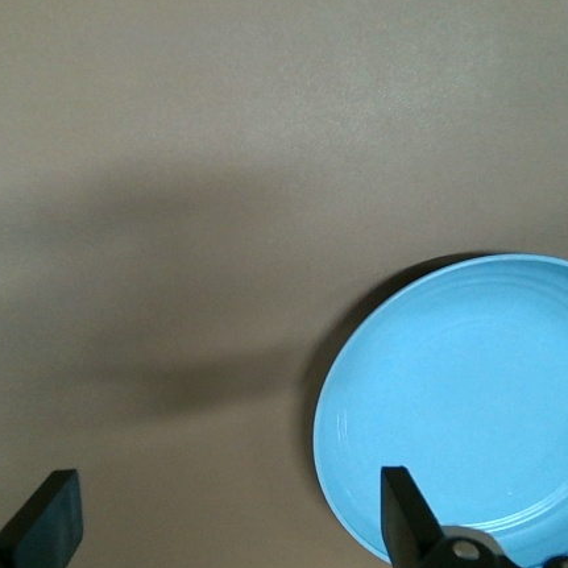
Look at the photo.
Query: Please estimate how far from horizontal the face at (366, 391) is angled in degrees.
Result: 11
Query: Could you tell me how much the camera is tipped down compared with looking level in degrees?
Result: 76
